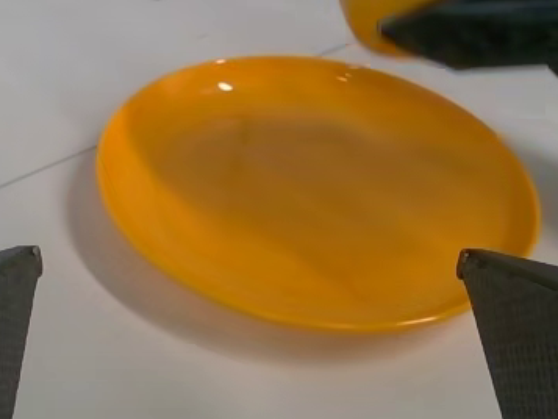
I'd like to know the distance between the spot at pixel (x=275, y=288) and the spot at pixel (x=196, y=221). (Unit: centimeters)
The segment joining the spot at pixel (x=275, y=288) and the spot at pixel (x=196, y=221) has a length of 5.0cm.
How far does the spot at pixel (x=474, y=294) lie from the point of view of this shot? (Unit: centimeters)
Along the camera's viewing axis, the spot at pixel (x=474, y=294) is 10.5cm out.
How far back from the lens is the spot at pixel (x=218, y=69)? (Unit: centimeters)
The range from the camera to the spot at pixel (x=218, y=69) is 34.9cm.
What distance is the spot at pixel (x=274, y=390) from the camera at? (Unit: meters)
Measured from the camera, the spot at pixel (x=274, y=390) is 0.217m away.
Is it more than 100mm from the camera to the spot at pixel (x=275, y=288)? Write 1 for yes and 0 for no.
1
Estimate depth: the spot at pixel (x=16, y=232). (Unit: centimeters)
The z-distance from the camera to the spot at pixel (x=16, y=232) is 25.5cm.
